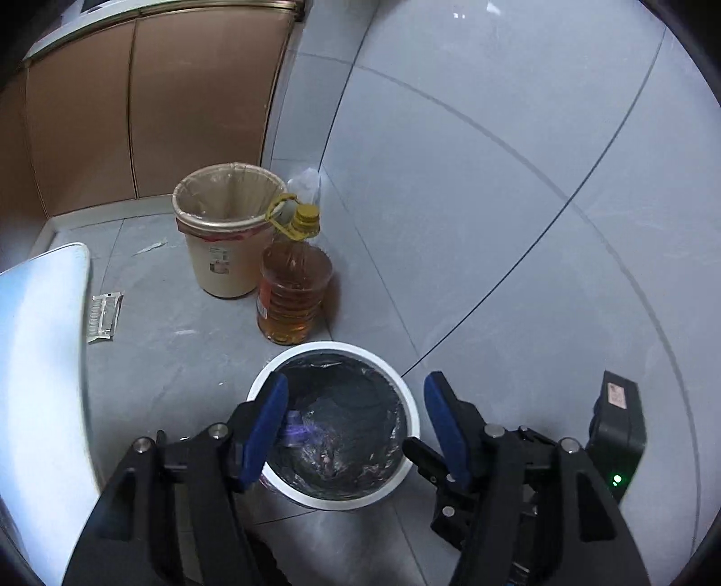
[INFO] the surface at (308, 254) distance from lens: 57.2 centimetres
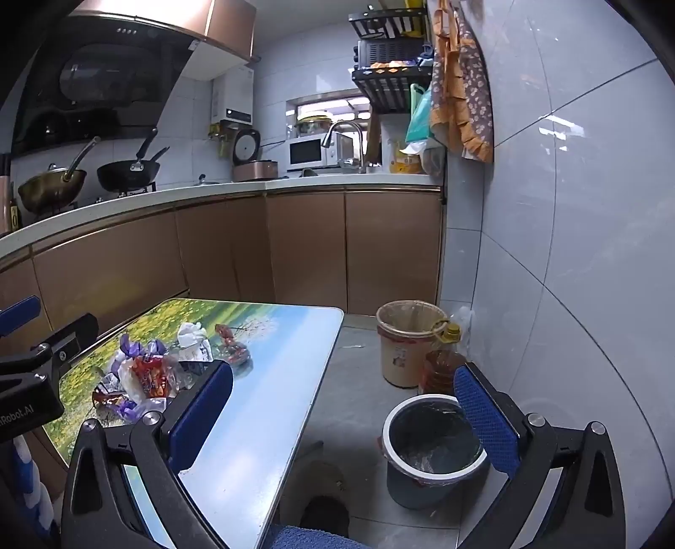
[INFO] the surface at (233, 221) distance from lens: 110.0 centimetres
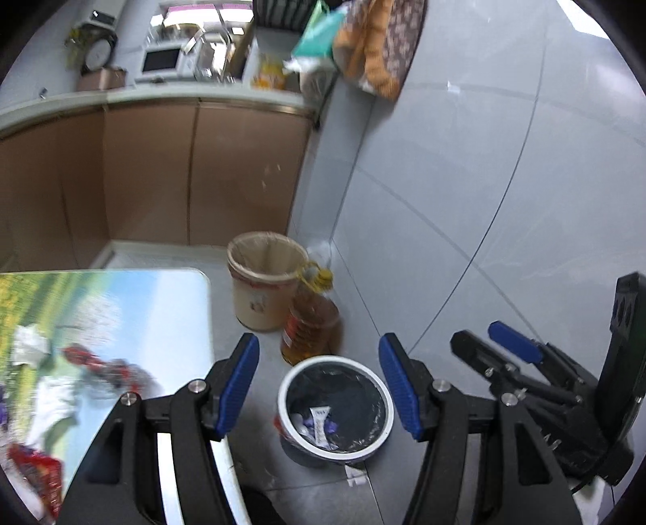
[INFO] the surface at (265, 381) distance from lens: 72.6 centimetres
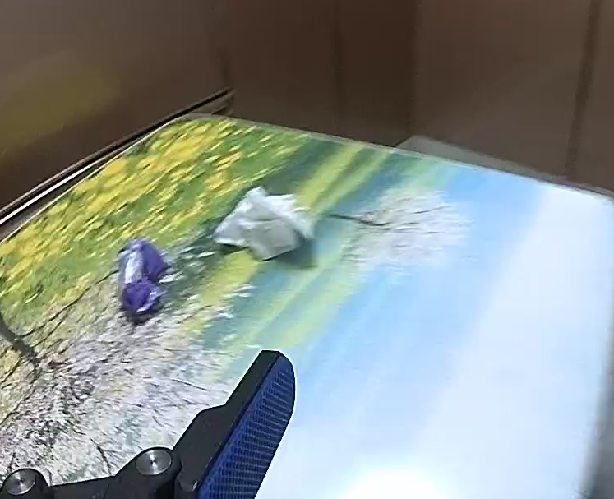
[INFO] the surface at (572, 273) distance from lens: 35.4 centimetres
